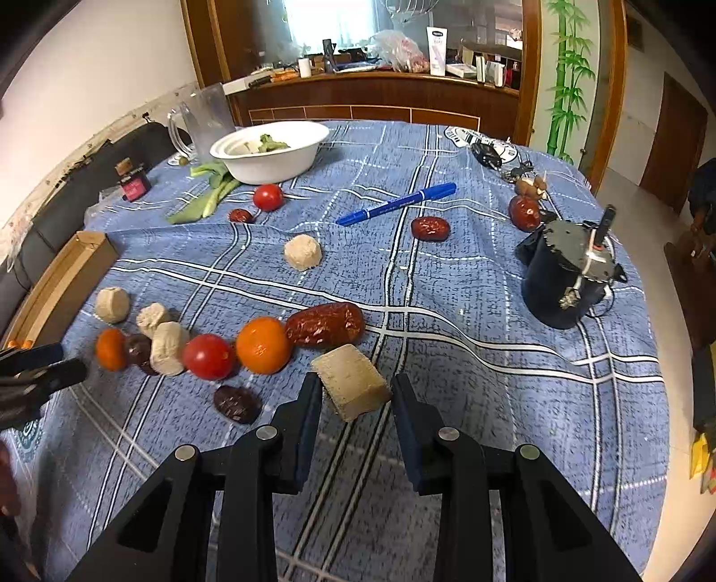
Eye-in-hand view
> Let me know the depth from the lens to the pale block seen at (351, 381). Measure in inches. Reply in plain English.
About 4.2 inches from the camera.
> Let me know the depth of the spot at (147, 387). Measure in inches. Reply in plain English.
About 6.1 inches from the camera.
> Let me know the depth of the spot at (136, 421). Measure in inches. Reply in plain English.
About 5.4 inches from the camera.
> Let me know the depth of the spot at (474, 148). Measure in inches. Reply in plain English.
About 12.4 inches from the camera.
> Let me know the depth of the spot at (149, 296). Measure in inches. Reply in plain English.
About 8.1 inches from the camera.
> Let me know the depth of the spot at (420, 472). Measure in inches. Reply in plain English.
About 2.5 inches from the camera.
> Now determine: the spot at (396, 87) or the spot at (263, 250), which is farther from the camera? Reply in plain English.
The spot at (396, 87) is farther.
